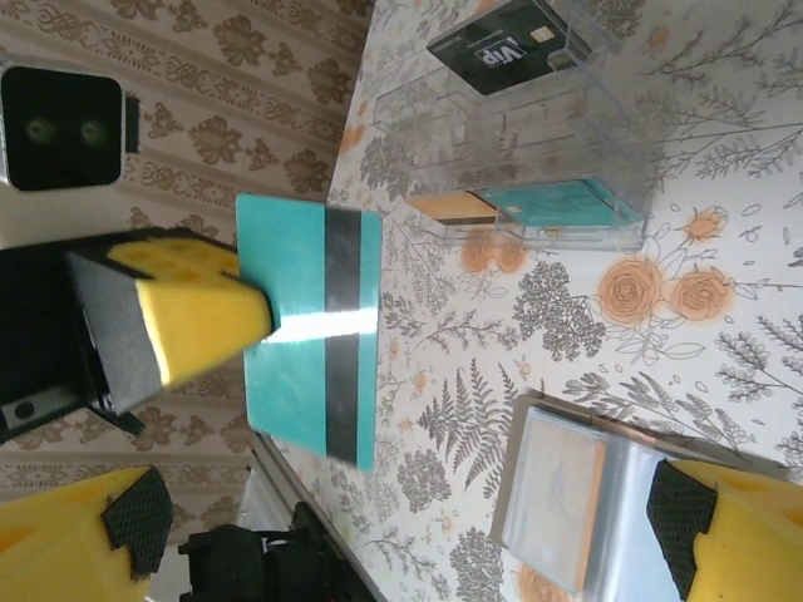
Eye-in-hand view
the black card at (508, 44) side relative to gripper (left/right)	right
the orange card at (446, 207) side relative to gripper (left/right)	right
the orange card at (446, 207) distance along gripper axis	0.324 metres
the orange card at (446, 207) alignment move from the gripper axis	right 0.035 metres; down 0.029 metres
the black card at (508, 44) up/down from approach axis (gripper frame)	up 0.087 metres
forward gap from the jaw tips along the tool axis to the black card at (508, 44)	0.240 metres
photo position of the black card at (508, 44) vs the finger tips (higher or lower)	higher
